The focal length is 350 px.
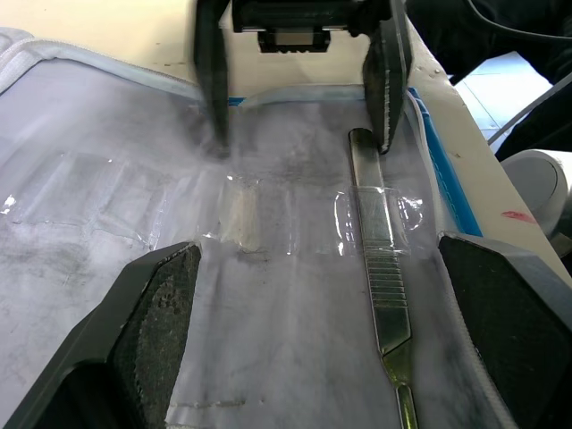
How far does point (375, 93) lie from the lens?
5.63 inches

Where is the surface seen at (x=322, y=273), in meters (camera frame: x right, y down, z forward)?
(0.010, 0.017, 0.101)

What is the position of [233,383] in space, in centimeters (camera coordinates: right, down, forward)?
(-1.2, 3.9, 8.1)

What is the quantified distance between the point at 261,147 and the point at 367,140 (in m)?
0.042

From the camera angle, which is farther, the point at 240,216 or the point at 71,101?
the point at 71,101

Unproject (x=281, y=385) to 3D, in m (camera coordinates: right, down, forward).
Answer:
(-0.001, 0.040, 0.081)

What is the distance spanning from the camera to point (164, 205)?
116mm

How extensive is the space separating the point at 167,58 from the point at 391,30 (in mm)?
136

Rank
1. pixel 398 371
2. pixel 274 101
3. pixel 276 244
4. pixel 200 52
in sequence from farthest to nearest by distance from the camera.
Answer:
pixel 274 101, pixel 200 52, pixel 276 244, pixel 398 371

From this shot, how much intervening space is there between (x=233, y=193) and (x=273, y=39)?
0.088 meters

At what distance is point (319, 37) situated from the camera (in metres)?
0.166

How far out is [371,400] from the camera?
7.8 cm

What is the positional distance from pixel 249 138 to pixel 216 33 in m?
0.044

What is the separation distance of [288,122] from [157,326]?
0.104 metres

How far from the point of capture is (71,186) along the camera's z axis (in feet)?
0.377

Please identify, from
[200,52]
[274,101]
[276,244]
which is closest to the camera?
[276,244]

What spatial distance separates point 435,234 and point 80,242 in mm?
106

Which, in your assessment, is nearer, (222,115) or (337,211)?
(337,211)

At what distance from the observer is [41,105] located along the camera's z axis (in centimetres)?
14.3

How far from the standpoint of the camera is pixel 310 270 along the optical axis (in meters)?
0.101

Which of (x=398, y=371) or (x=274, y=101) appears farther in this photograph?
(x=274, y=101)

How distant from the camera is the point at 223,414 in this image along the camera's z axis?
0.251 ft

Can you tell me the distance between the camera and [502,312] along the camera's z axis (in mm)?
71
